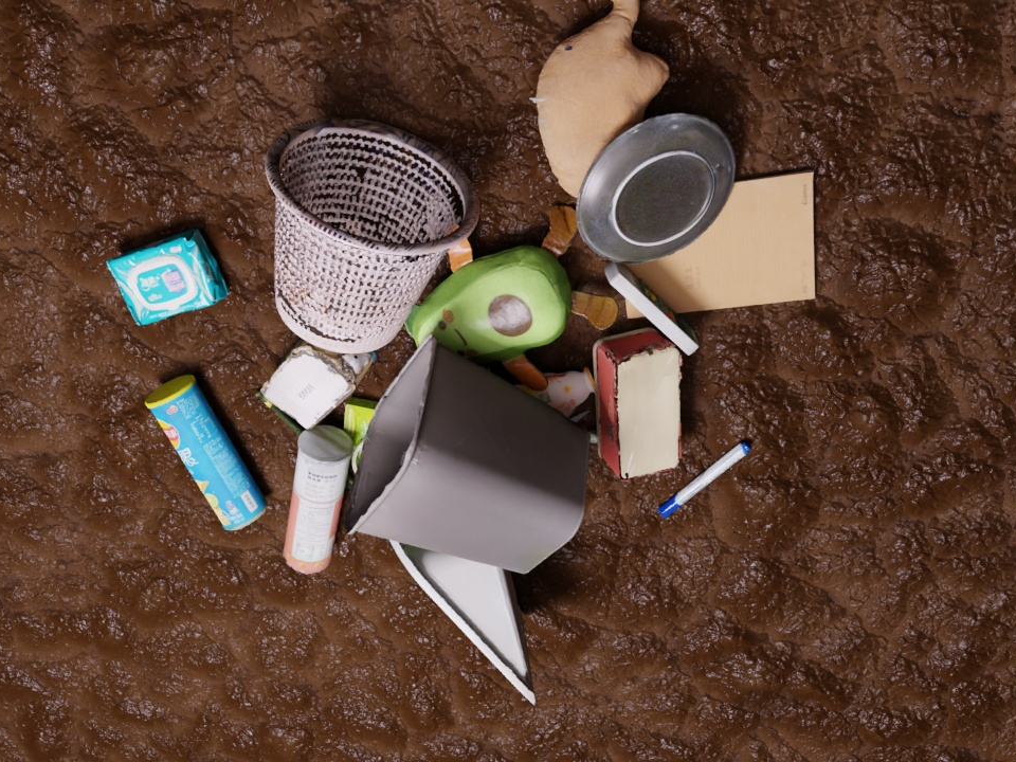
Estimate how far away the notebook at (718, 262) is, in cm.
109.0
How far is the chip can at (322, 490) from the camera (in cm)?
129.2
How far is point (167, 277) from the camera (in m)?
1.17
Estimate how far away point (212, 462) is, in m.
1.27
